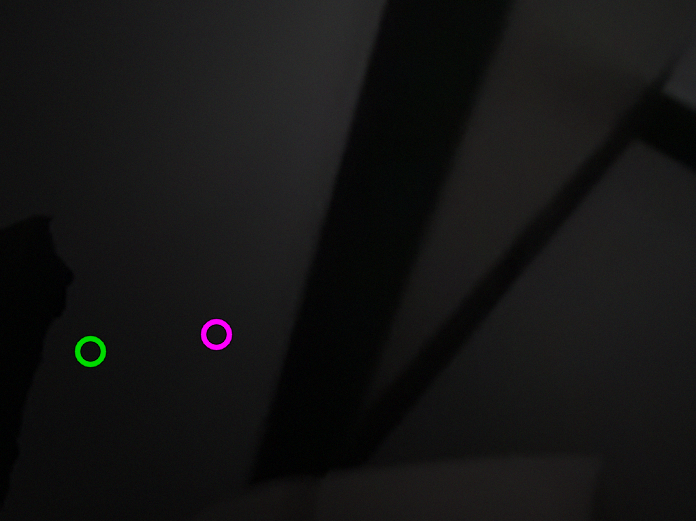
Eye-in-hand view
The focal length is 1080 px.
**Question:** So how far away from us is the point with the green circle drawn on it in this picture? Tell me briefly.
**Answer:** The depth is 41.1 cm.

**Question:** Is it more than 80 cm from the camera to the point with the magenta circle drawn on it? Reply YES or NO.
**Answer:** NO.

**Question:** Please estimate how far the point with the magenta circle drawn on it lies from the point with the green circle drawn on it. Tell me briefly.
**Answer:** 10.3 cm or so.

